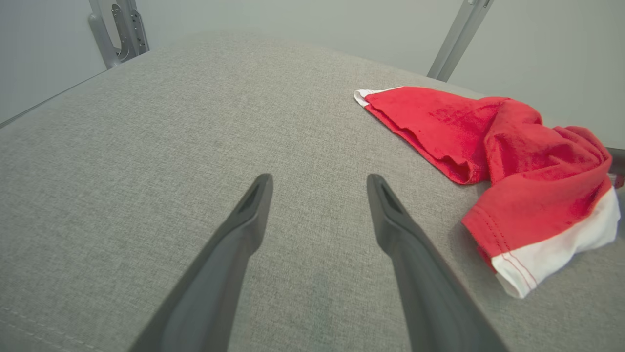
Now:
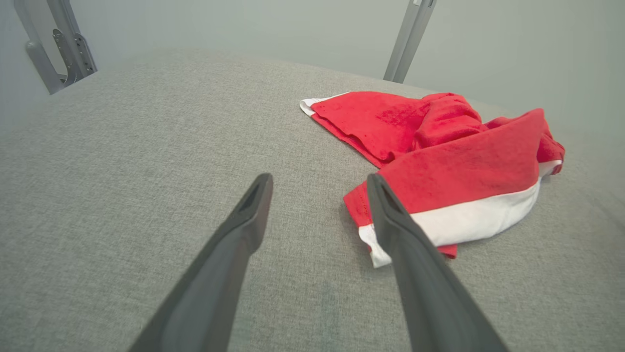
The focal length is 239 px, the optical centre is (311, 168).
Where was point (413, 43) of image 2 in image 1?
[464, 43]
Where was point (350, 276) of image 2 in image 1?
hidden
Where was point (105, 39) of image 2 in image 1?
[158, 17]
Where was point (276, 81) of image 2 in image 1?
[329, 70]
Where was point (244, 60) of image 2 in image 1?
[297, 47]
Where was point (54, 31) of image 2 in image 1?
[113, 6]
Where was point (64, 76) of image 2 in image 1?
[118, 50]
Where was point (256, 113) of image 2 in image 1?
[312, 99]
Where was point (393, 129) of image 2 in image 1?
[446, 128]
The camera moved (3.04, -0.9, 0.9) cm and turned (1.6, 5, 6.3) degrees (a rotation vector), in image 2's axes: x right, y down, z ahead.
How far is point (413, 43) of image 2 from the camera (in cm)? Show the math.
Same point in image 1: (464, 43)
Lens distortion: small
Corrected for the turn = (464, 43) rotated by (-1.6, -5, -6.3) degrees = (421, 43)
Shift in x = 421 − 413 = 8 px, too small to triangulate
Depth by eye ≈ 67.9 cm
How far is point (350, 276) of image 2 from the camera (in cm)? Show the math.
Same point in image 1: hidden, so can't triangulate
Depth by eye ≈ 15.8 cm
